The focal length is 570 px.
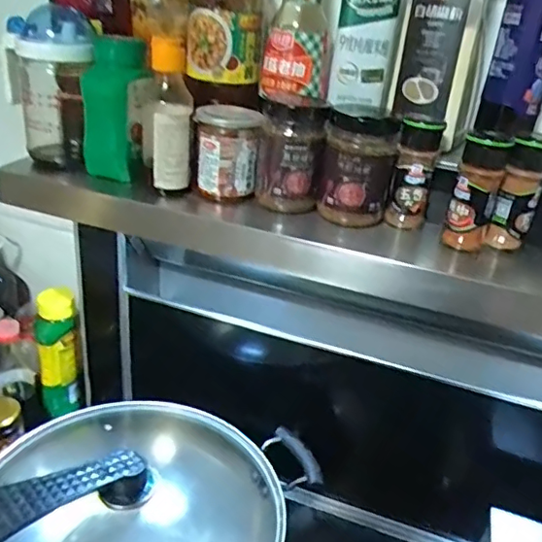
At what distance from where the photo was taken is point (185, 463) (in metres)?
0.688

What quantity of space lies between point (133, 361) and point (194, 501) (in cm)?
24.0

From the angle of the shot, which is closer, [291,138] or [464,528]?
[291,138]

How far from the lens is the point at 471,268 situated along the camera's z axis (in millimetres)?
548

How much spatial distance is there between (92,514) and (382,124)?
546mm

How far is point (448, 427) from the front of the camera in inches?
33.96

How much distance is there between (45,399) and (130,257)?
281 mm

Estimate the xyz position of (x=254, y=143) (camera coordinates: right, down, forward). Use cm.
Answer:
(-1.6, -12.6, 55.6)

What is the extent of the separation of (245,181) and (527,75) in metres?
0.293

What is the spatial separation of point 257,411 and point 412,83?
582 millimetres

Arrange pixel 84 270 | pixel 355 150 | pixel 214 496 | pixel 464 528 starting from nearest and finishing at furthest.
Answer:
pixel 355 150, pixel 214 496, pixel 84 270, pixel 464 528

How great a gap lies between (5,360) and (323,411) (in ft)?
1.644

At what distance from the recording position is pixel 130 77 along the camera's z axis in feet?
1.908

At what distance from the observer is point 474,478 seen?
86.2 centimetres

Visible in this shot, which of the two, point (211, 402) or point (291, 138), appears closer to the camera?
point (291, 138)

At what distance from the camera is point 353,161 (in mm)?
513

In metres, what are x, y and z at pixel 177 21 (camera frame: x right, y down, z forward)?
(-0.107, -0.284, 0.645)

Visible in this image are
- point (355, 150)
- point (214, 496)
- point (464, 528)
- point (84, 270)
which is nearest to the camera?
point (355, 150)

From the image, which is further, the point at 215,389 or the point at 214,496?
the point at 215,389

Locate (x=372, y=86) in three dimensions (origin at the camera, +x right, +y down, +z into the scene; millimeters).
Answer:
(110, -200, 613)

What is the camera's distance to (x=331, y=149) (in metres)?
0.523

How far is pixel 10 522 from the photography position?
0.470 m

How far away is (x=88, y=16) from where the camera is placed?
1.967 feet
